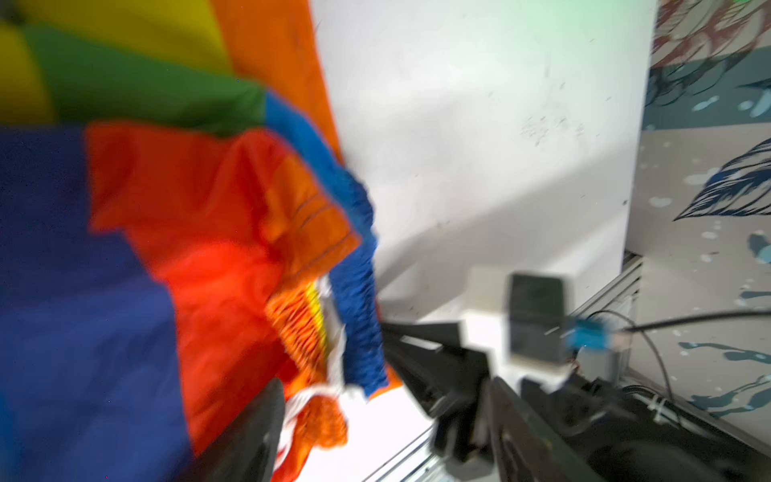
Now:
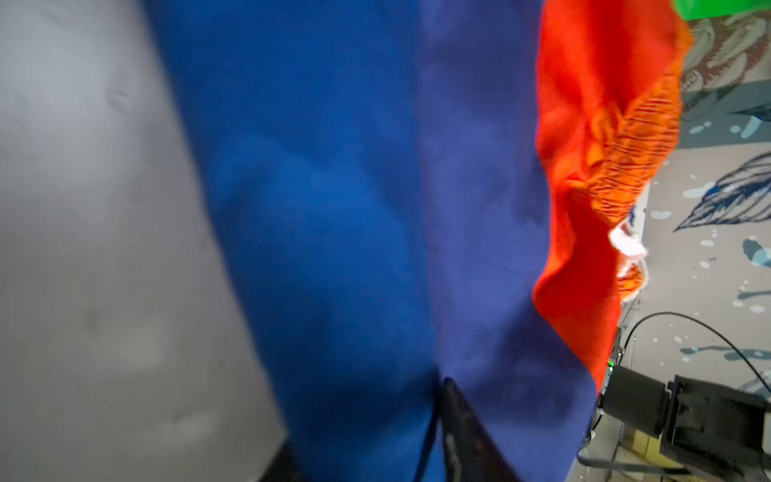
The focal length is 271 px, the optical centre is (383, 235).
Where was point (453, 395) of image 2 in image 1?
moved
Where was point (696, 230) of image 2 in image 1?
[698, 221]
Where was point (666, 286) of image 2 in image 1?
[665, 278]
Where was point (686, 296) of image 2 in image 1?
[686, 290]
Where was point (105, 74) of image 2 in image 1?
out of view
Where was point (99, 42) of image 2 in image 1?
out of view
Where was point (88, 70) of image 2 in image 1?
out of view
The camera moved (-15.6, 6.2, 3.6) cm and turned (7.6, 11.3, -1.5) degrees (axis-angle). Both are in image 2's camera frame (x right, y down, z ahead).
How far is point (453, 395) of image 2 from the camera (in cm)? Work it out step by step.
In image 1: it moved, so can't triangulate
Depth: about 8.0 cm
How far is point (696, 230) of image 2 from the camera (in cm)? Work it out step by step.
In image 1: (698, 221)
Lens distortion: small
With the camera's turn undone = (698, 221) rotated by (-7.6, -11.3, 1.5) degrees = (595, 263)
Disparity in x = 595 - 696 = -101 px
Pixels from centre = 595 - 383 = 212 px
Depth = (focal length * move right - pixels from centre * move ahead) / disparity = (271 * (-15.6) - 212 * 3.6) / (-101) = (-4227.6 - 763.2) / (-101) = -4990.8 / (-101) = 49.4 cm
